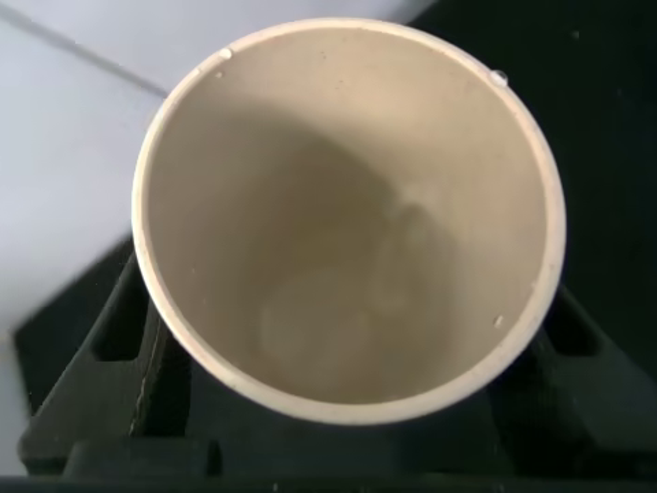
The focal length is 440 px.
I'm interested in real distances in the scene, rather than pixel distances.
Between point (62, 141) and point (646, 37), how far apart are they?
39.0 centimetres

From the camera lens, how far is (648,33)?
265 mm

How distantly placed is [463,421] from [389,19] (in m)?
0.28

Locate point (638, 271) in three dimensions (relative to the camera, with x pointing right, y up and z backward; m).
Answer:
(0.167, -0.014, -0.255)

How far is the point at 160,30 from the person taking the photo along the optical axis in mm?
281

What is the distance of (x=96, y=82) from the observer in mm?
293

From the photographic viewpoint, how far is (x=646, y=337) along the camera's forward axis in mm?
250

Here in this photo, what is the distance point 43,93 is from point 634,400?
1.136 ft

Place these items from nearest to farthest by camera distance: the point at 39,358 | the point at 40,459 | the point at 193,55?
the point at 40,459
the point at 193,55
the point at 39,358

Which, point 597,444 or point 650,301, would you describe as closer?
point 597,444

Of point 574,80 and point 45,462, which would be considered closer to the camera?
point 45,462

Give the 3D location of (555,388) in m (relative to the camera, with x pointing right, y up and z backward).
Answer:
(0.038, -0.024, -0.078)

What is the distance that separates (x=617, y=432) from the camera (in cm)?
7.1

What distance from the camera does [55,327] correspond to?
1.539ft

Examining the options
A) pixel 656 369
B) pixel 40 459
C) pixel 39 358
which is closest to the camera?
pixel 40 459

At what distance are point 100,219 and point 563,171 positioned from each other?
1.263 ft

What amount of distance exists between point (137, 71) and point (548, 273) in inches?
12.14

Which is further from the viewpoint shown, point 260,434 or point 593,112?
point 260,434

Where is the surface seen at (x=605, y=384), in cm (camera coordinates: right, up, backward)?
(4.6, -2.3, -7.8)

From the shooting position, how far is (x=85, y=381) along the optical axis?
71 millimetres

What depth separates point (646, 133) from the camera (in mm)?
260

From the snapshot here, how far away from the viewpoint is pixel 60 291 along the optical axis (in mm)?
474

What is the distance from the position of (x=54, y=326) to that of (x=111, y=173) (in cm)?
22.3
